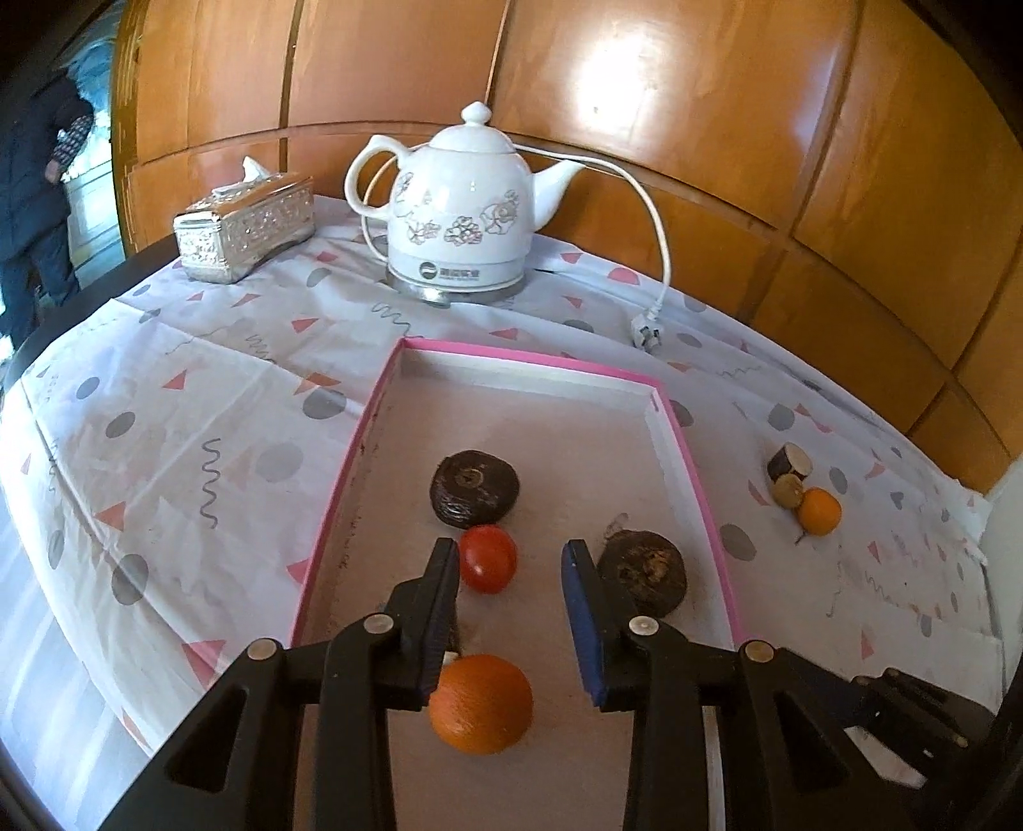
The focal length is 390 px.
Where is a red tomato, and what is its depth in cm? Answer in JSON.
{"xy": [488, 558], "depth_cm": 16.0}
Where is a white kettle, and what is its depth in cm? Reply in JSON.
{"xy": [467, 206], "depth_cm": 29.1}
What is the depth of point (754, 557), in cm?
21.4
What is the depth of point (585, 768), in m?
0.121
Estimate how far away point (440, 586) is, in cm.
9.3
